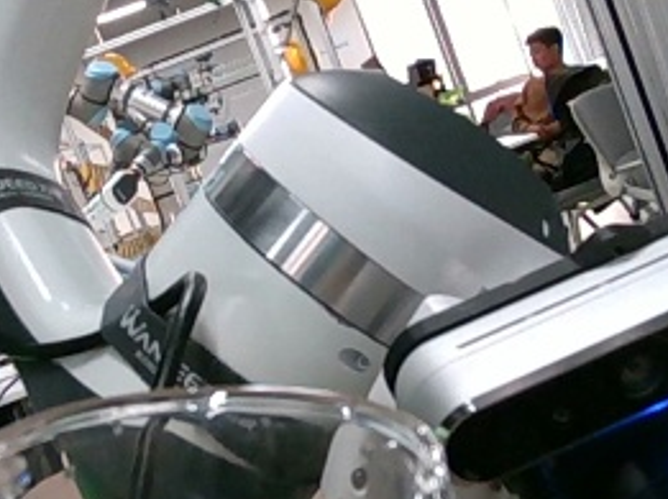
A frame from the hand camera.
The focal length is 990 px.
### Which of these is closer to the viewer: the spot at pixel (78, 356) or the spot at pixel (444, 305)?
the spot at pixel (444, 305)

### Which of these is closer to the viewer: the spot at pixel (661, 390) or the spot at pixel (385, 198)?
the spot at pixel (661, 390)

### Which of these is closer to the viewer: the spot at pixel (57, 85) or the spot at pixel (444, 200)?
the spot at pixel (444, 200)

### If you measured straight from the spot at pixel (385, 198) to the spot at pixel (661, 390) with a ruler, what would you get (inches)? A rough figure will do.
around 3 inches

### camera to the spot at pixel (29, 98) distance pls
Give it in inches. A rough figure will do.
around 14 inches

